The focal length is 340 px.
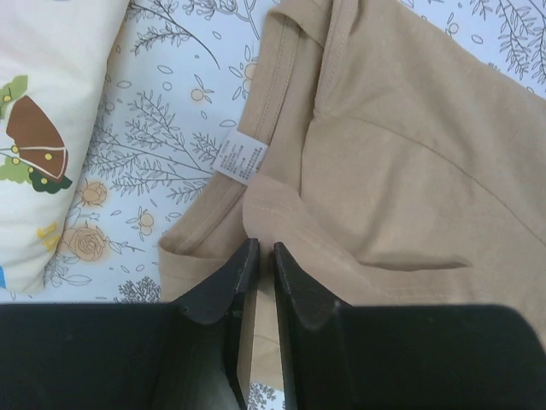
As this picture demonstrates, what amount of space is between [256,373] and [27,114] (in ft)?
0.756

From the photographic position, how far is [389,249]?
9.21 inches

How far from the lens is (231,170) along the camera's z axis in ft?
0.738

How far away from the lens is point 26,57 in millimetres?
193

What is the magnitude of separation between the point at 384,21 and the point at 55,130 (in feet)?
0.722

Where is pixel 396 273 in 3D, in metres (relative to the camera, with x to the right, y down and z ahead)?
(0.085, 0.047, 0.230)

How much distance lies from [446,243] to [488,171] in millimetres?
55

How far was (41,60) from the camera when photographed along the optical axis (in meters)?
0.195

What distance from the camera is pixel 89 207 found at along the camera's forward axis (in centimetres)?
24.8

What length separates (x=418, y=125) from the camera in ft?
0.732

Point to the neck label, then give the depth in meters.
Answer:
[241,158], 0.226 meters

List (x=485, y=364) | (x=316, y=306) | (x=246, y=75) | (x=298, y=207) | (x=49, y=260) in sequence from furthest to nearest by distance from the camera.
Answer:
(x=49, y=260), (x=246, y=75), (x=298, y=207), (x=316, y=306), (x=485, y=364)

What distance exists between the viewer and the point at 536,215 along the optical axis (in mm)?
224

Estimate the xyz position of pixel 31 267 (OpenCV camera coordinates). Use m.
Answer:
(-0.174, 0.045, 0.234)

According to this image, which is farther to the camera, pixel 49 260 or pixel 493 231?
pixel 49 260

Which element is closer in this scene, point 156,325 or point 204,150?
point 156,325

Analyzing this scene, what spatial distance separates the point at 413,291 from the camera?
0.754ft

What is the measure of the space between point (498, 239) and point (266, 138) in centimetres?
17.2
